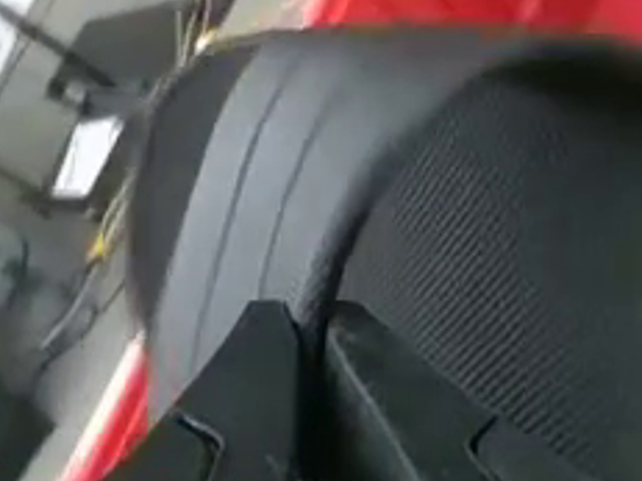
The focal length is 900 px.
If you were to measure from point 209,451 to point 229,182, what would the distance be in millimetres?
77

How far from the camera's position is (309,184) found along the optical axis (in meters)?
0.121

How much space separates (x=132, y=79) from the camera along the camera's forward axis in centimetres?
344.0

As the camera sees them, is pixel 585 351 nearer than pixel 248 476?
No

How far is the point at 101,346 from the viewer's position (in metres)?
2.749

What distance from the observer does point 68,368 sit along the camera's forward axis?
279.4 centimetres

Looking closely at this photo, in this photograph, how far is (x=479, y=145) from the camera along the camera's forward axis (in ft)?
0.479

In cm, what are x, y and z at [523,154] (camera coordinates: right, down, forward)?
(3.2, -1.4, 14.8)

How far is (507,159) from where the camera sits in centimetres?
14.7

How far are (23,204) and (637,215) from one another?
337.7 centimetres

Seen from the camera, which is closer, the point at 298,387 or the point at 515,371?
the point at 298,387

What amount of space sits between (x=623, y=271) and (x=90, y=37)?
4071 mm

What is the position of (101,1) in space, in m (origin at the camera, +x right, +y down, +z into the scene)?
(-1.064, -1.157, 4.206)

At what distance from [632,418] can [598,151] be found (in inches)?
1.67

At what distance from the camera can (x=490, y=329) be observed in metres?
0.141

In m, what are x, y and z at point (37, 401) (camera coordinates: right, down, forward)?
(-0.900, 0.509, 2.798)

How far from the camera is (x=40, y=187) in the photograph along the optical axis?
330.5 cm

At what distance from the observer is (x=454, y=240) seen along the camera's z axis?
14.2 cm
